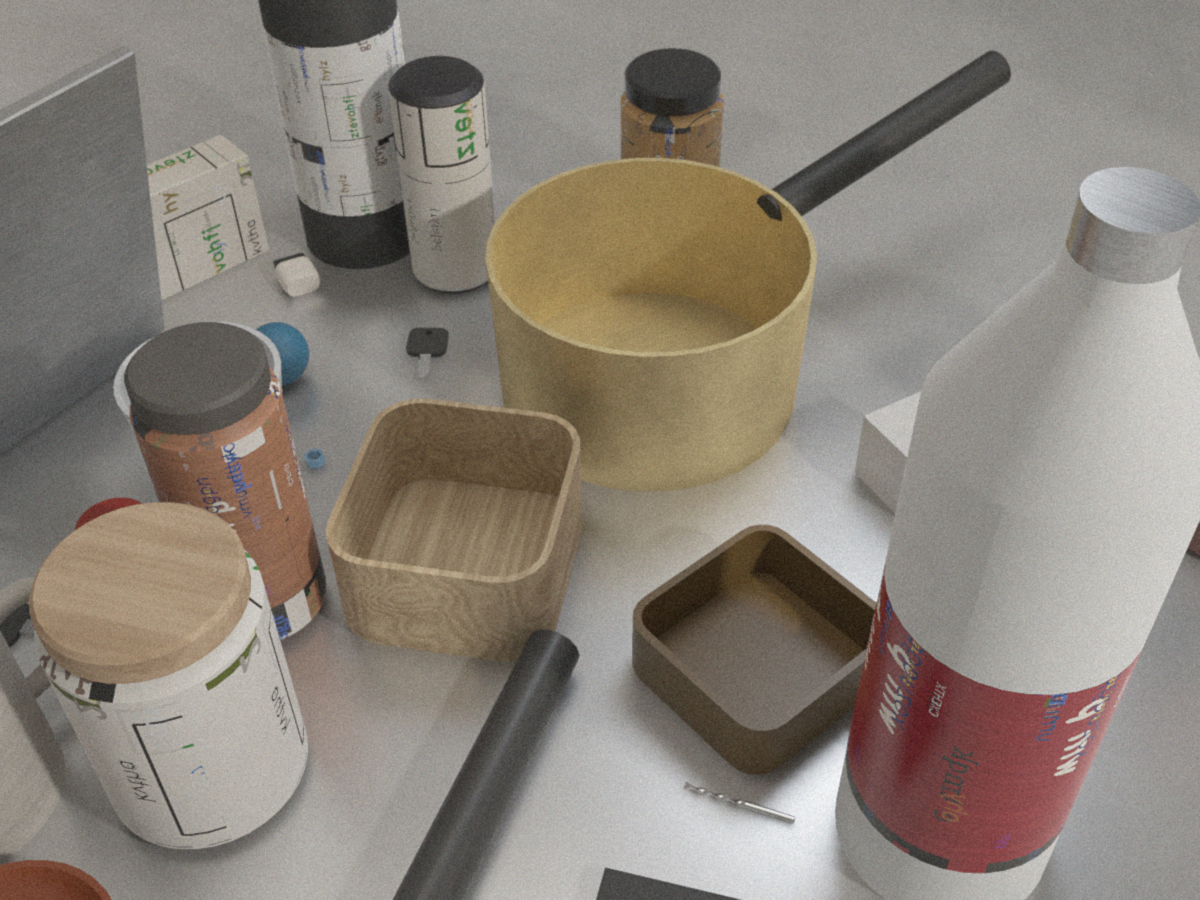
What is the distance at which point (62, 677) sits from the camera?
49.0 cm

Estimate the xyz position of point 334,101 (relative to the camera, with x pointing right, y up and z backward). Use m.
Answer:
(-0.149, 0.196, -0.762)

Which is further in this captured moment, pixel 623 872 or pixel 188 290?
pixel 188 290

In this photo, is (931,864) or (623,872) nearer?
(931,864)

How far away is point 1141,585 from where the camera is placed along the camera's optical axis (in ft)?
1.30

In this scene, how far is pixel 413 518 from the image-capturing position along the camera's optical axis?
691 millimetres

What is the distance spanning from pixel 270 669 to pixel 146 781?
0.06 m

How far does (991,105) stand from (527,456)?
1.632 feet

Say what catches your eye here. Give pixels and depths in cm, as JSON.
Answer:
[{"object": "key", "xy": [427, 346], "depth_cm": 78.6}, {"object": "jar", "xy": [171, 672], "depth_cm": 48.4}]

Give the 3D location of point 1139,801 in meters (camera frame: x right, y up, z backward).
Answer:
(0.229, -0.149, -0.574)

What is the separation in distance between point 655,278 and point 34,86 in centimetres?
52.3

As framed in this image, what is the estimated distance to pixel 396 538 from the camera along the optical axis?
681mm

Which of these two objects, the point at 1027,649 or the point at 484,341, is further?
the point at 484,341

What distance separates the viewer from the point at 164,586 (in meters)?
0.50

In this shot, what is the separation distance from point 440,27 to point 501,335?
0.47 m

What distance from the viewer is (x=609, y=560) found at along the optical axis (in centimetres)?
67.3

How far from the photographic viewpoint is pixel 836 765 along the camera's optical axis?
588 millimetres

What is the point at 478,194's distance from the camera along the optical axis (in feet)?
2.57
